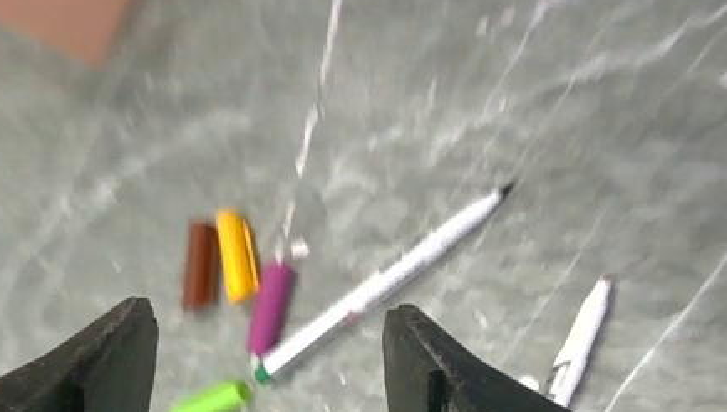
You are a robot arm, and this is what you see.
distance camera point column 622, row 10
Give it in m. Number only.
0.29

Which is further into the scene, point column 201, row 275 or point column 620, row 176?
point column 201, row 275

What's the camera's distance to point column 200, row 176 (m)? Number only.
0.35

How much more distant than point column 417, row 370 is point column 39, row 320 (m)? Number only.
0.27

